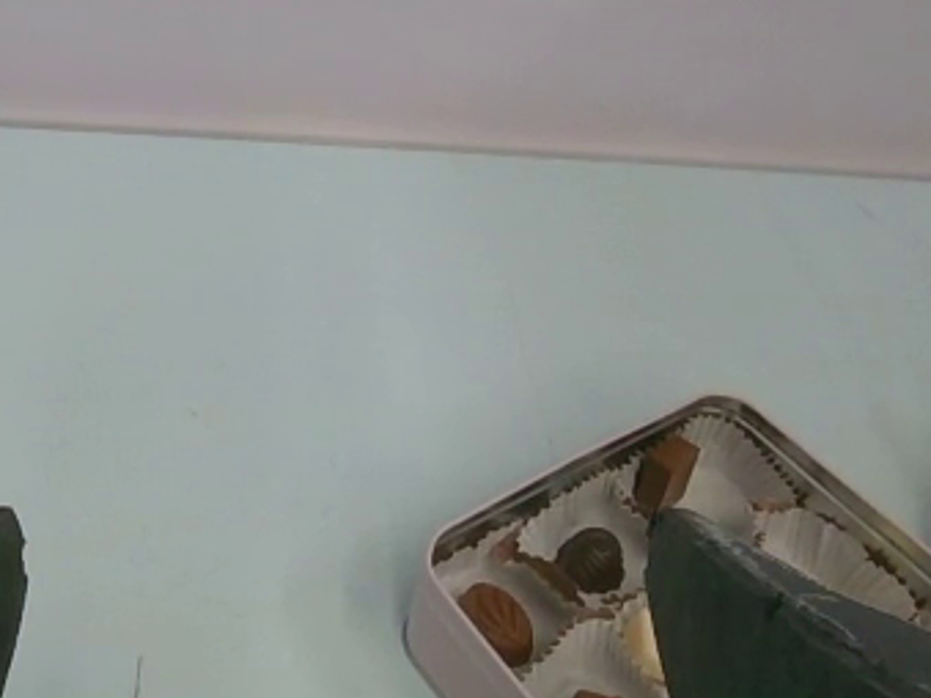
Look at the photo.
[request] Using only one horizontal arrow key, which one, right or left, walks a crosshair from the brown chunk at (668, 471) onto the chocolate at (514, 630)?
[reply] Left.
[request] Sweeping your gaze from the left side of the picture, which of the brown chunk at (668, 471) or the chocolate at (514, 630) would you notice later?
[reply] The brown chunk.
